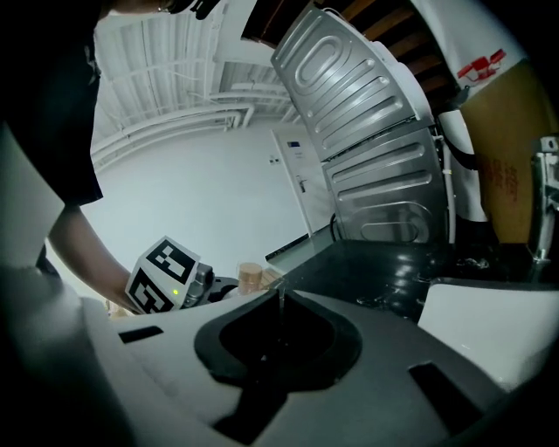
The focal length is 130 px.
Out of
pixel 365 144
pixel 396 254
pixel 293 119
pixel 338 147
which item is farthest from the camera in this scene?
pixel 293 119

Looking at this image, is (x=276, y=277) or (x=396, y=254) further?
(x=276, y=277)

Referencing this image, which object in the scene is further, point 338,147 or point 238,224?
point 238,224

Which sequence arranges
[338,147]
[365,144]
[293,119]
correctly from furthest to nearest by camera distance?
1. [293,119]
2. [338,147]
3. [365,144]

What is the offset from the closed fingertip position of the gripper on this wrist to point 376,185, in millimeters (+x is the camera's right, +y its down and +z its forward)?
(388, -211, 344)

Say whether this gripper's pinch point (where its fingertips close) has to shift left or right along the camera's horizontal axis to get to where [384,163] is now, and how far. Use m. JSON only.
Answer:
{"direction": "right", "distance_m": 0.389}

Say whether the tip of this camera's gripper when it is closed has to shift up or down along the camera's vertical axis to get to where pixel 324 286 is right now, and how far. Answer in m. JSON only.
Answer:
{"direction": "down", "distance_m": 0.065}

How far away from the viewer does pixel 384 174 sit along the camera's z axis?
405mm

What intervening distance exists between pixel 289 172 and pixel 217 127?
1365mm

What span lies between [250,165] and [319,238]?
62.55 inches

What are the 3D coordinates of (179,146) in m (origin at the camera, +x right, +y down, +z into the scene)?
(-1.455, -1.126, 1.443)

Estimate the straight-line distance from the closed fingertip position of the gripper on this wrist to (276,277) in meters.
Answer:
1.615

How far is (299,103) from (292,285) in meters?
0.830

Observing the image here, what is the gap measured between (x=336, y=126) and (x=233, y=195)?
1.603 metres

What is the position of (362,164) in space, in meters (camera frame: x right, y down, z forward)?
(0.332, -0.247, 0.462)

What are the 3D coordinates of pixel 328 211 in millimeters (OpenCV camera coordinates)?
(949, -266, 2555)

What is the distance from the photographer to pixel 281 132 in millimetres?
2152

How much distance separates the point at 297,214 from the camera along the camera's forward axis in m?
2.231

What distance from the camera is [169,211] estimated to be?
1410 millimetres

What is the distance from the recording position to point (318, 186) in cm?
244.8

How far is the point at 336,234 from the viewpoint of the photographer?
1571 millimetres

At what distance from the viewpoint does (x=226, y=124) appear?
5.372 feet

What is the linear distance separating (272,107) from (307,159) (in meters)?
1.170

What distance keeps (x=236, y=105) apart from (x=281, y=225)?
187.6 centimetres

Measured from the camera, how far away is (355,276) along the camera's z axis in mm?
228

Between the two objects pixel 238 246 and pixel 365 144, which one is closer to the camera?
pixel 365 144

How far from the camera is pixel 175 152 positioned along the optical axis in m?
1.421
